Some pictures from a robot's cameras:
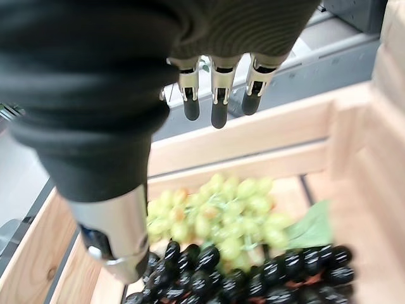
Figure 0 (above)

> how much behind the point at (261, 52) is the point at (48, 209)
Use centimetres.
Around 19.1cm
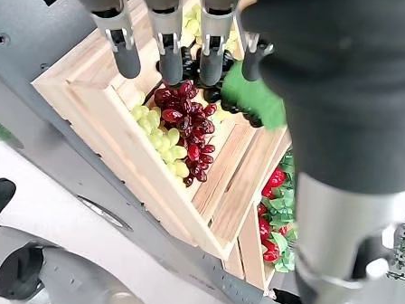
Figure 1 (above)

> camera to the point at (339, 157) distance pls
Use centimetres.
Around 6.1cm
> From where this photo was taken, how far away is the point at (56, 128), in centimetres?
Around 39.2cm
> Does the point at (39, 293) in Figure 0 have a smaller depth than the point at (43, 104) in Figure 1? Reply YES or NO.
YES
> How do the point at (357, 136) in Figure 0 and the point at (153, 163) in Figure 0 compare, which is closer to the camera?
The point at (357, 136) in Figure 0
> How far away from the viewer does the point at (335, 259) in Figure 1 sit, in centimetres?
Around 7.6cm
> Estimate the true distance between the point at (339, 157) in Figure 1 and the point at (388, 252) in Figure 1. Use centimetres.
Around 3.5cm
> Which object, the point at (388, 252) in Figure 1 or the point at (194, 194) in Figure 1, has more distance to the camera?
The point at (194, 194) in Figure 1
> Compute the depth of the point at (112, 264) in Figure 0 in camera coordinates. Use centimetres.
Around 7.7cm
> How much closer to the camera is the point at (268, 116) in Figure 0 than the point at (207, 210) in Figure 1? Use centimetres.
35.2cm
